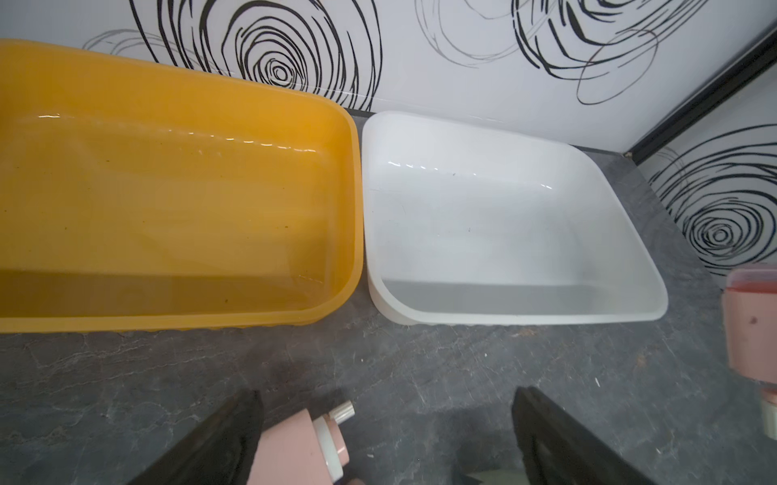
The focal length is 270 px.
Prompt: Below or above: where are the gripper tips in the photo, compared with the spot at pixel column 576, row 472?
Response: above

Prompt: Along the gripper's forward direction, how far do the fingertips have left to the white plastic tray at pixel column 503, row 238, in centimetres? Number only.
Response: 28.0

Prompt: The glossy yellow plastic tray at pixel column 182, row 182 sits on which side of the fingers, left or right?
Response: left

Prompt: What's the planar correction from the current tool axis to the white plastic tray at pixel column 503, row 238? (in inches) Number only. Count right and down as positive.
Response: [6.5, 3.0]

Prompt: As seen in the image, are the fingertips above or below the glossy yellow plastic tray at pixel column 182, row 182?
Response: below

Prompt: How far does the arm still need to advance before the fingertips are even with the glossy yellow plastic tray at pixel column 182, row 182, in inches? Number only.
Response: 9.1

